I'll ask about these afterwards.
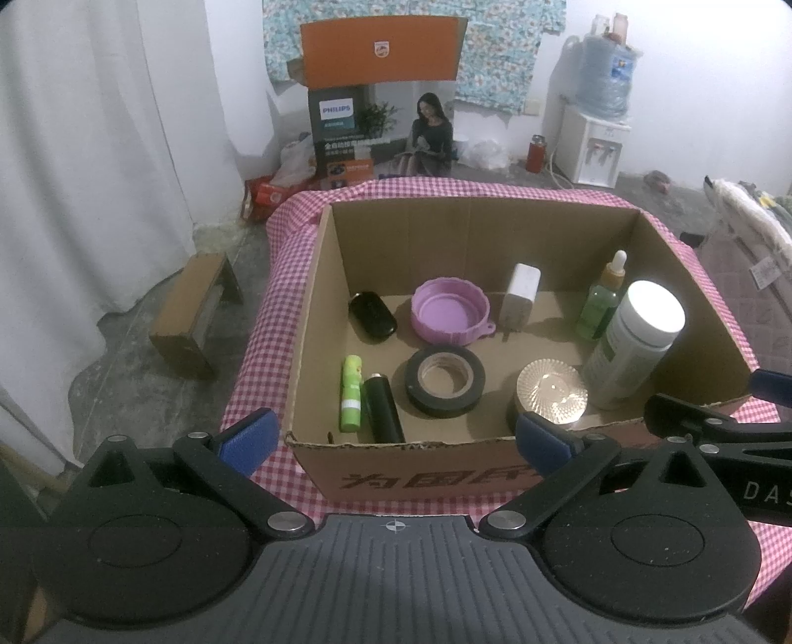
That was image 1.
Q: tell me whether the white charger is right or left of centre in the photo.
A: right
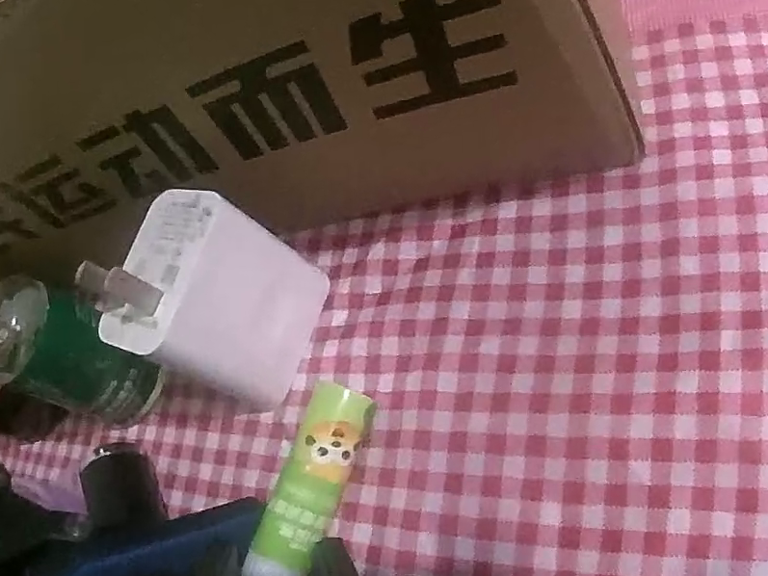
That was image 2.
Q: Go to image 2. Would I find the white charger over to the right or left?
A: left
